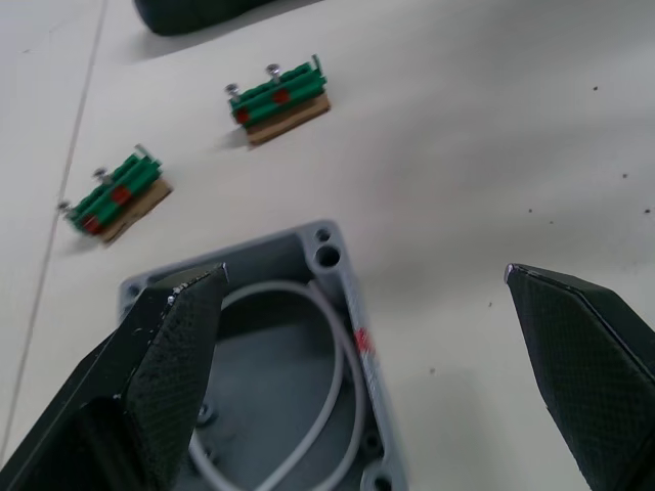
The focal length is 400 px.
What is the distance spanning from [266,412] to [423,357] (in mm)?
58

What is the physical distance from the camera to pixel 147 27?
0.263 metres

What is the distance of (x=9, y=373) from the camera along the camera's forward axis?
175mm

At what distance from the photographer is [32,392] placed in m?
0.168

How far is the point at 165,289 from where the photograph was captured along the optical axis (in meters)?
0.075

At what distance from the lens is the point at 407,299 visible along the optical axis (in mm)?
147

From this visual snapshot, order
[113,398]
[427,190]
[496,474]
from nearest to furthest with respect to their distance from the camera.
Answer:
[113,398] → [496,474] → [427,190]

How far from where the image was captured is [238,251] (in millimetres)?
143

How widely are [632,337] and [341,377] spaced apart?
9.2cm

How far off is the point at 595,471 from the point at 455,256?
9.2 cm

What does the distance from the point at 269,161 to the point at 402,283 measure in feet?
0.306

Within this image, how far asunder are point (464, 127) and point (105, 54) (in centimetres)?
25.1

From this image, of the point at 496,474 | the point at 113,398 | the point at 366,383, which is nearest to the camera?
the point at 113,398

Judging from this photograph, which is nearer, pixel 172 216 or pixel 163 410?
pixel 163 410

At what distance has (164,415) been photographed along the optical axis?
0.065m

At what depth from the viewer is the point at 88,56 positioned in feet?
0.928

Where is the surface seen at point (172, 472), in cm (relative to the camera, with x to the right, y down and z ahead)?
(-2.7, 3.9, 6.9)

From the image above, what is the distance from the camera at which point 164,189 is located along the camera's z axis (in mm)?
203

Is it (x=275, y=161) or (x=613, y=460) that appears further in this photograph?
(x=275, y=161)

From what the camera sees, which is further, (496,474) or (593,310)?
(496,474)

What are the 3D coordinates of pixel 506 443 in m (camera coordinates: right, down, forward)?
(0.049, 0.055, 0.110)

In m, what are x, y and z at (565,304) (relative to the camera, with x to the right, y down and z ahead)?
(0.046, 0.011, 0.077)
